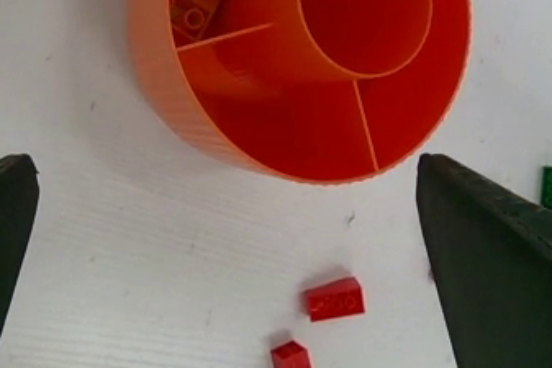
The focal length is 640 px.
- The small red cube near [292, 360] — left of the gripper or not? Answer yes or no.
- No
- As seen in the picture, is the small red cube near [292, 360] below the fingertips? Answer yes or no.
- Yes.
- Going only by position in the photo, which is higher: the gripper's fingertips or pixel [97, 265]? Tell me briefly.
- In the photo, the gripper's fingertips appear higher than pixel [97, 265].
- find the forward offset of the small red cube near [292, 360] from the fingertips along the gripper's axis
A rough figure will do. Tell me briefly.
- 3 cm ahead.
